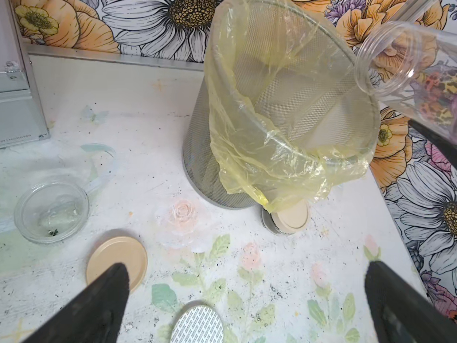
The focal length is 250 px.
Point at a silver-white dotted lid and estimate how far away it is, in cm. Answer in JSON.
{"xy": [196, 335], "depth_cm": 36.8}
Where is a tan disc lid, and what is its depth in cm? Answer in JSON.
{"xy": [123, 250], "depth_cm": 37.3}
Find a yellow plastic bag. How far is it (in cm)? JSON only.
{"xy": [284, 49], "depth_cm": 38.3}
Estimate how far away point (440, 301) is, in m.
0.65
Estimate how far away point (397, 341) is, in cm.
8.1
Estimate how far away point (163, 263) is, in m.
0.40
